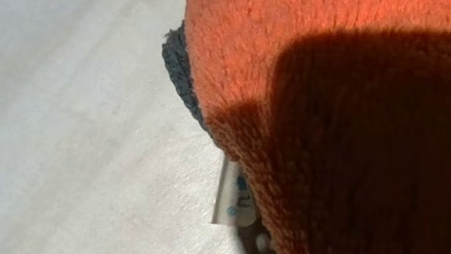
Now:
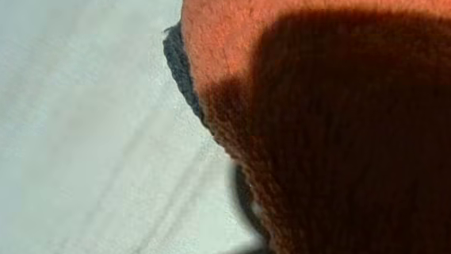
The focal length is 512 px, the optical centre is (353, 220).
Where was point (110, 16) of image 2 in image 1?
[136, 174]
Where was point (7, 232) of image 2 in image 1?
out of view
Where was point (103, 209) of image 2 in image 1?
out of view
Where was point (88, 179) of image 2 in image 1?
out of view
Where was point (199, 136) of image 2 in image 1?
out of view
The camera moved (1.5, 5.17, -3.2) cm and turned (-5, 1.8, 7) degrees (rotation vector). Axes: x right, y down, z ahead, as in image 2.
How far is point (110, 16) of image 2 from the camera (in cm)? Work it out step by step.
In image 1: (136, 174)
Lens distortion: small
Without the rotation = (136, 174) rotated by (5, -1.8, -7) degrees = (108, 156)
Disparity in y = 156 - 16 = 140 px
Pixels from centre = 156 - 220 = -64 px
Depth = (focal length × move down - pixels from centre × move ahead) / disparity = (512 × 5.17 - (-64) × (-3.2)) / 140 = (2647.04 - 204.8) / 140 = 2442.24 / 140 = 17.4 cm
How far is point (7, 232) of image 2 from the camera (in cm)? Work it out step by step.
In image 1: out of view, so can't triangulate
Depth by eye ≈ 18.3 cm
